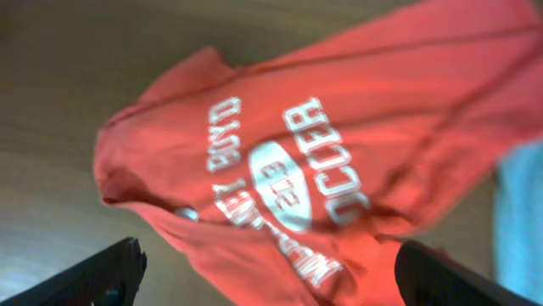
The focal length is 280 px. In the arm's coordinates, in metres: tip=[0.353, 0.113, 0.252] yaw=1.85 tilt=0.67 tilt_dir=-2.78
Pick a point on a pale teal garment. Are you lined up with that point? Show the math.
Pale teal garment: pixel (519, 203)
Where the gripper would land if lowered vertically: (282, 228)
Gap right in the image ≈ 0.288 m
Gap up in the image ≈ 0.033 m
Image right, in the arm's axes = (cos(yaw), sin(yaw)) = (cos(1.85), sin(1.85)) = (-0.276, 0.961)
Image up, in the arm's axes = (-sin(yaw), cos(yaw)) = (-0.961, -0.276)
Move = gap right × image right + gap up × image up = 0.288 × (-0.276, 0.961) + 0.033 × (-0.961, -0.276) = (-0.111, 0.268) m
Target = tip + move = (0.353, 0.113) + (-0.111, 0.268) = (0.242, 0.381) m
Distance to move = √((-0.111)² + 0.268²) = 0.290 m
Lined up (within 0.02 m)? 0.290 ≥ 0.02, so no
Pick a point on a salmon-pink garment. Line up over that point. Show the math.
Salmon-pink garment: pixel (283, 157)
Where the gripper would land if lowered vertically: (282, 228)
Gap right in the image ≈ 0.002 m
Gap up in the image ≈ 0.092 m
Image right, in the arm's axes = (cos(yaw), sin(yaw)) = (cos(1.85), sin(1.85)) = (-0.276, 0.961)
Image up, in the arm's axes = (-sin(yaw), cos(yaw)) = (-0.961, -0.276)
Move = gap right × image right + gap up × image up = 0.002 × (-0.276, 0.961) + 0.092 × (-0.961, -0.276) = (-0.089, -0.023) m
Target = tip + move = (0.353, 0.113) + (-0.089, -0.023) = (0.264, 0.090) m
Distance to move = √((-0.089)² + (-0.023)²) = 0.092 m
Already lined up (within 0.02 m)? 0.092 ≥ 0.02, so no
